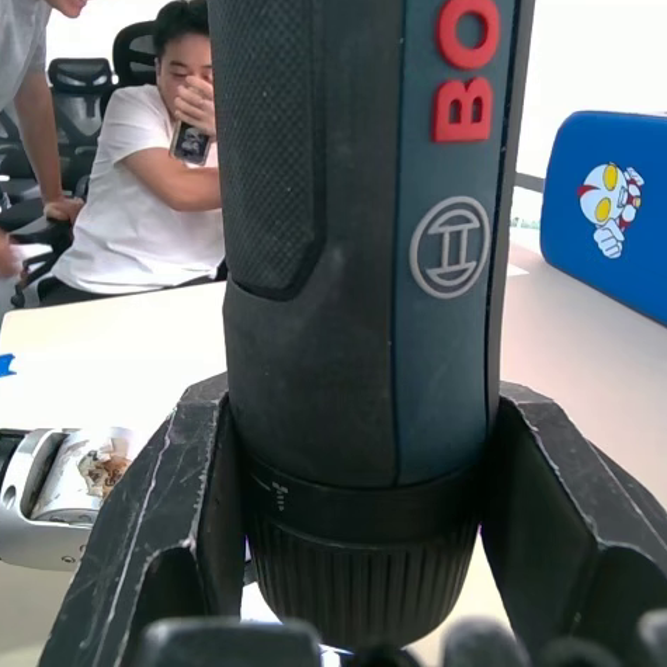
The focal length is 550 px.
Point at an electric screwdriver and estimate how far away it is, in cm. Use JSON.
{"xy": [370, 106], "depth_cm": 5.4}
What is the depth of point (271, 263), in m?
0.061
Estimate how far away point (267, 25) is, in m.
0.055
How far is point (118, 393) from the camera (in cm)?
44.0
